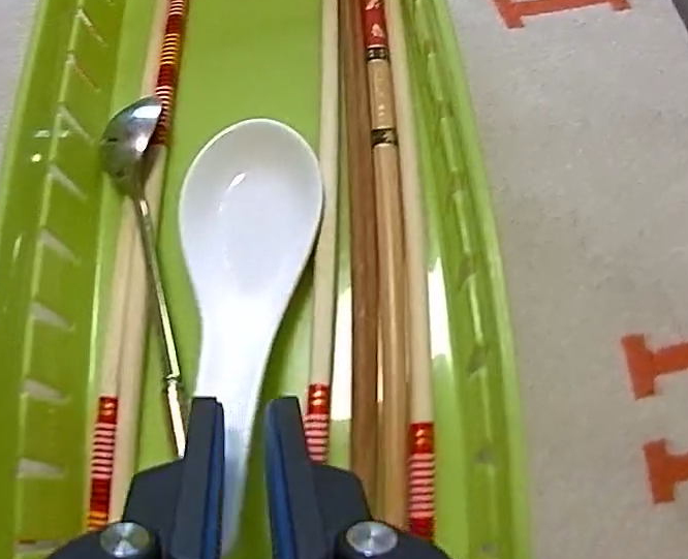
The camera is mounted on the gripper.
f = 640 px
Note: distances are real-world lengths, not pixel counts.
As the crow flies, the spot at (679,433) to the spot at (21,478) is 16cm.
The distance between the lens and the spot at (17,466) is 13cm.
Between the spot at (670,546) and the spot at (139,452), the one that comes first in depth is the spot at (670,546).
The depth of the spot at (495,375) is 12cm.
